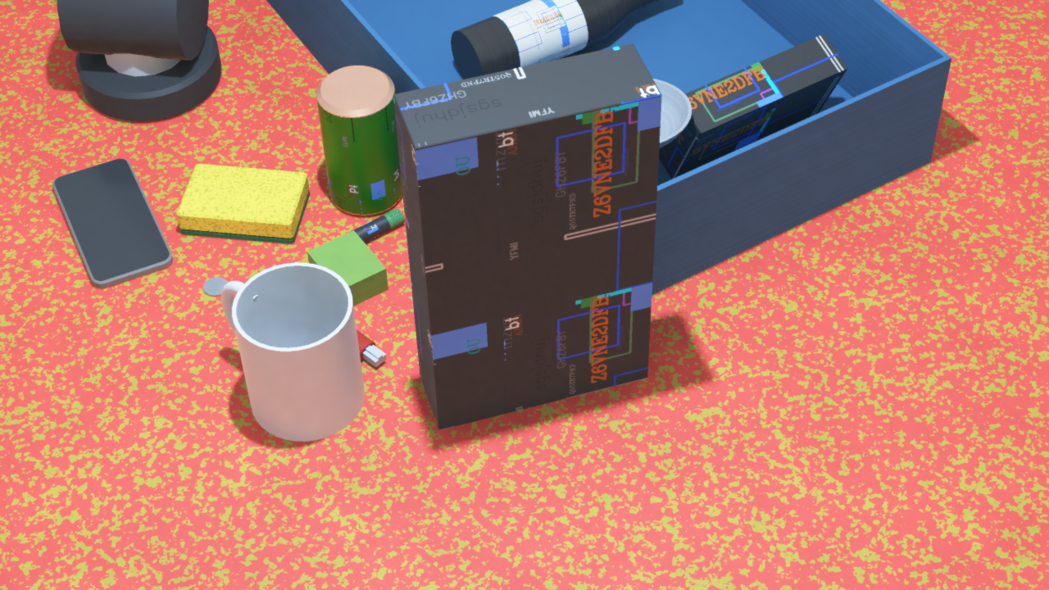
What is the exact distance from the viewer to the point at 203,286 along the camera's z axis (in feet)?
4.884

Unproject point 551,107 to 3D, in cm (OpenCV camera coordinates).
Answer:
(1.9, -12.7, 118.7)

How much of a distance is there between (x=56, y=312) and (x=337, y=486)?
0.311 meters

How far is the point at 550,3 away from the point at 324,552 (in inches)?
23.73

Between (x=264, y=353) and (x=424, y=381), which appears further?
(x=424, y=381)

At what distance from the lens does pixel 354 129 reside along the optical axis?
1.467 metres

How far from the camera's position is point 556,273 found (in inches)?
50.80

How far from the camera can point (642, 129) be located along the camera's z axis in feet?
3.978

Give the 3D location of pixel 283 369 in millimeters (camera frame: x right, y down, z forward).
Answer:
(-180, 56, 1312)

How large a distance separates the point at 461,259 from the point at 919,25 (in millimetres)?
676

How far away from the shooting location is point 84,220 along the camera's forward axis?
1.537m

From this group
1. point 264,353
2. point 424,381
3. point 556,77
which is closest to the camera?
point 556,77

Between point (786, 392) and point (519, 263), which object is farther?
point (786, 392)

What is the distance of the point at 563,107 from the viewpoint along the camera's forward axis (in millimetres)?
1187

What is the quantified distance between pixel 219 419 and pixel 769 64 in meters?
0.560

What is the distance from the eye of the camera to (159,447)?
137.4cm

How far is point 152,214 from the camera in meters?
1.541
